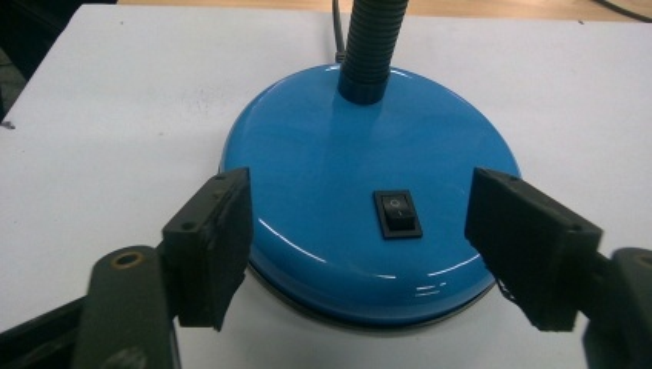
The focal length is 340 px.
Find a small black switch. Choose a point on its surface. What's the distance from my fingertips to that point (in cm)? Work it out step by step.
Where the fingertips would meet: pixel (355, 190), depth ≈ 11.2 cm
Small black switch: pixel (394, 205), depth ≈ 13.0 cm
Forward = object depth - fingertip depth = 13.0 - 11.2 = 1.8 cm
Right of the fingertips ≈ 1.7 cm
Down from the fingertips ≈ 0.6 cm
Straight-line distance = √(forward² + right² + down²) = √(1.8² + 1.7² + 0.6²) = 2.5 cm
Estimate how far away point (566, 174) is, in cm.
18.6
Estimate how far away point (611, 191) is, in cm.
18.2
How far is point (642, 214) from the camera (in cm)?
17.4
